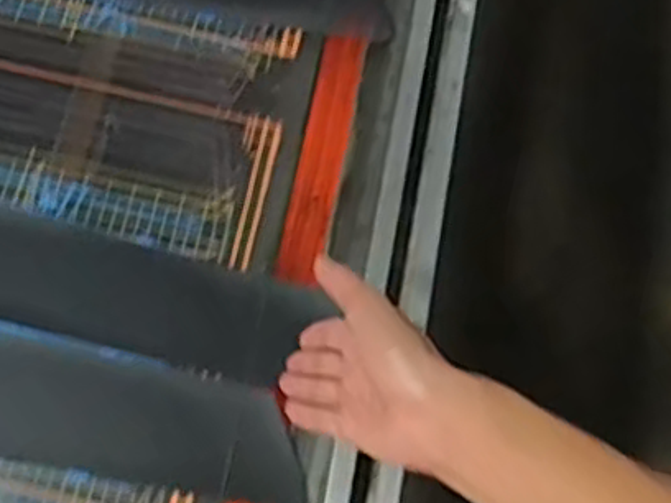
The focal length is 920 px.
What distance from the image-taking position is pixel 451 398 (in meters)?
0.463

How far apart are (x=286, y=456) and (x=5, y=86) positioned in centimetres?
37.8

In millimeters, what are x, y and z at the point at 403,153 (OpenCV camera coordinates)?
(53, -77, 730)

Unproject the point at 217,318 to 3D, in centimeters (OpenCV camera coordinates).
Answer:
(-8.9, 5.0, 69.1)

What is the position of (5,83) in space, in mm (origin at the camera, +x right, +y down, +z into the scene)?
(-274, -140, 736)

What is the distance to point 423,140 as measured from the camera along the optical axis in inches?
29.23

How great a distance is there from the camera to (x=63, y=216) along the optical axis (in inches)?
27.56

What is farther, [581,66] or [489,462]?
[581,66]

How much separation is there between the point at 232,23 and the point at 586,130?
1.102 m

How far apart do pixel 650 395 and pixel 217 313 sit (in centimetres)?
115.4

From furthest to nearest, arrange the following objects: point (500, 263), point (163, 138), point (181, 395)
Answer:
1. point (500, 263)
2. point (163, 138)
3. point (181, 395)

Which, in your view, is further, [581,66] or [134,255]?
[581,66]

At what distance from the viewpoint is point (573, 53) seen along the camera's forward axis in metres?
1.784

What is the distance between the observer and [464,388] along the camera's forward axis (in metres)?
0.462

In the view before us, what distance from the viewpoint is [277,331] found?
0.685 meters

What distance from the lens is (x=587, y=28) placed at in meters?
1.810

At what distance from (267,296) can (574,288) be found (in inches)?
42.21

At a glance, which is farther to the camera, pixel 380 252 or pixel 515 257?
pixel 515 257

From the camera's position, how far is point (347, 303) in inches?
20.46

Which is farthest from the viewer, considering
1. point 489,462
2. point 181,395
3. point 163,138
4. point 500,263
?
point 500,263

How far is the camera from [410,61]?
2.509 feet

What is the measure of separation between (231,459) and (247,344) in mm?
84

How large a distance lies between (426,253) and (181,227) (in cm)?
19.1
